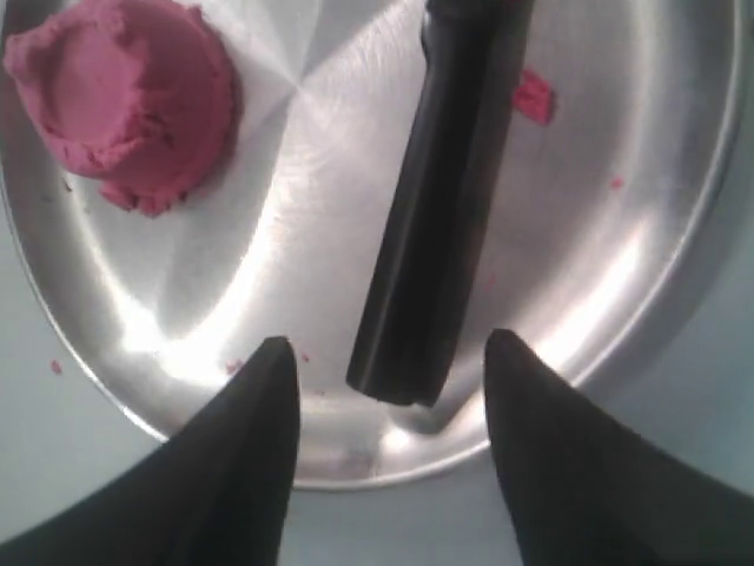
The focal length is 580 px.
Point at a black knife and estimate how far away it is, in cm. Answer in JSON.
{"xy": [442, 212], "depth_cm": 16.9}
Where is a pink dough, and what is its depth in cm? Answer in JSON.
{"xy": [124, 100], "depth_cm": 18.9}
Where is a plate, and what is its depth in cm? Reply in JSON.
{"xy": [589, 295], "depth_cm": 16.1}
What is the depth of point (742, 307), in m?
0.152
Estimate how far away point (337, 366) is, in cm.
18.7
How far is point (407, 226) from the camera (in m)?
0.170
